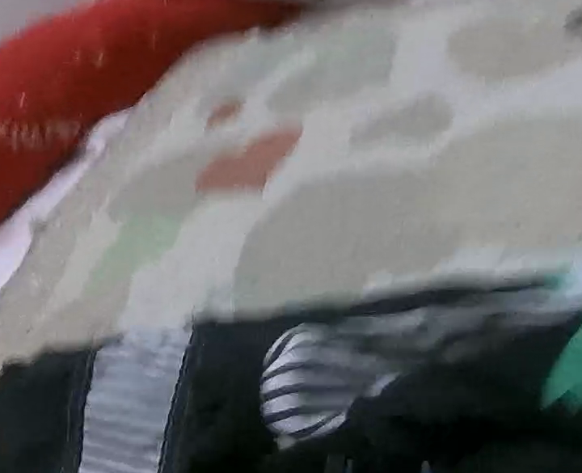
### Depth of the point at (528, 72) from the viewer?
29.4 cm.

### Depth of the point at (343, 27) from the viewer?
51.7 cm.

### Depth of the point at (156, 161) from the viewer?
47.1 cm.

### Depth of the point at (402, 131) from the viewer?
29.9 cm.

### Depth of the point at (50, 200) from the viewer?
62.9 cm.

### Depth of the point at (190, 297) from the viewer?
27.2 cm.

